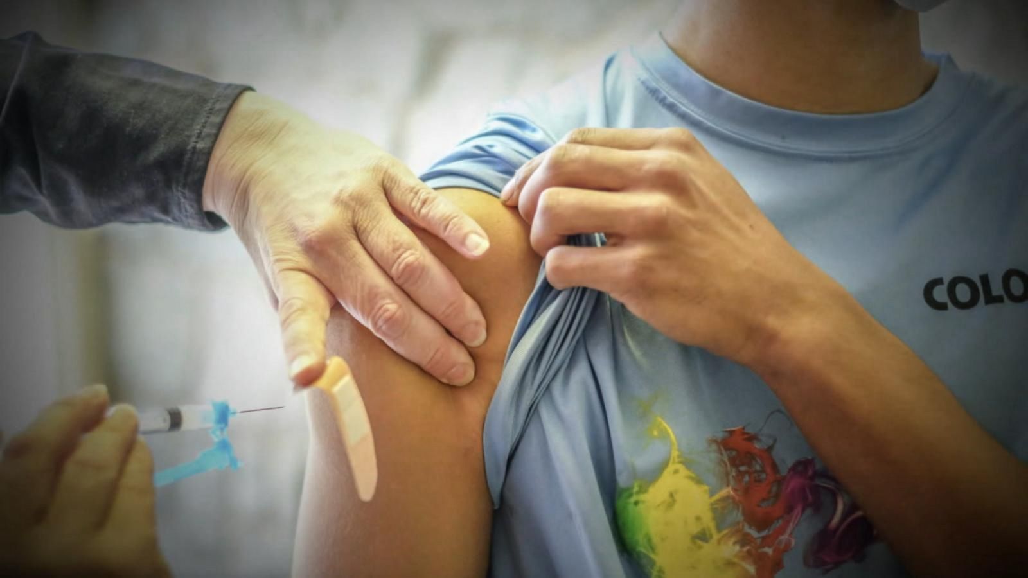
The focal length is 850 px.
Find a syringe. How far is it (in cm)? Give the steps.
Pixel: (184, 417)
Edges: (139, 422), (283, 406)
Apparent size = sqrt((283 - 139)**2 + (422 - 406)**2) = 145 px
Real size ~ 7.0 cm
Distance from the camera = focal length * real size / apparent size = 850 * 7.0 / 145 = 41.0 cm
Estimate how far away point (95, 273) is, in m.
0.489
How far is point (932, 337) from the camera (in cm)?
46.1
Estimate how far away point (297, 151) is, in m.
0.441
